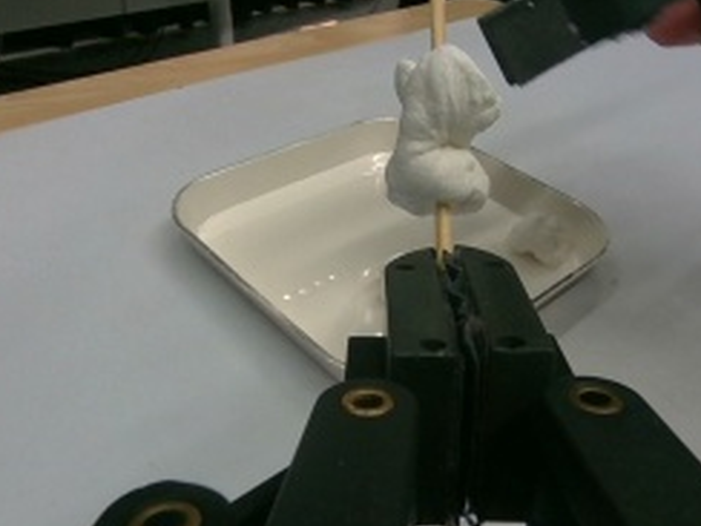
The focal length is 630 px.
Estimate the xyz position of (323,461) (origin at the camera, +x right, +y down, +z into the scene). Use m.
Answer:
(-0.003, 0.020, 0.062)

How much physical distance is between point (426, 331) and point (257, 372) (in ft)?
0.502

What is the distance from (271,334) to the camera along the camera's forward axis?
0.241 metres

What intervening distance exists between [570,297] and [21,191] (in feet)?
0.871

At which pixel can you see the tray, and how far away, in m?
(265,225), 0.292 m

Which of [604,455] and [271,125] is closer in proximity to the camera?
[604,455]

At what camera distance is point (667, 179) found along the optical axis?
34.2cm

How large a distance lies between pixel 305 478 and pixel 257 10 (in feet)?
8.053

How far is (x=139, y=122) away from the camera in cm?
37.5

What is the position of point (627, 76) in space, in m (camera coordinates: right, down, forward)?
(0.207, -0.139, 0.457)

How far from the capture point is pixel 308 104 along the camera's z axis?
40.1cm

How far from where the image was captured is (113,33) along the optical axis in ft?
6.747

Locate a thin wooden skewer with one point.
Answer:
(443, 234)

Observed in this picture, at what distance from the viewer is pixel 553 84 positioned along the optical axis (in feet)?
1.442

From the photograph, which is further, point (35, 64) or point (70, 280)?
point (35, 64)

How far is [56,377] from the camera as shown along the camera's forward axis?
0.731ft

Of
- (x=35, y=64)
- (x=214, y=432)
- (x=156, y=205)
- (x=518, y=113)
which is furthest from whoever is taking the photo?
(x=35, y=64)

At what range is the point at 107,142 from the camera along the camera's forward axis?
0.355 metres

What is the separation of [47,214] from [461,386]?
0.274 meters
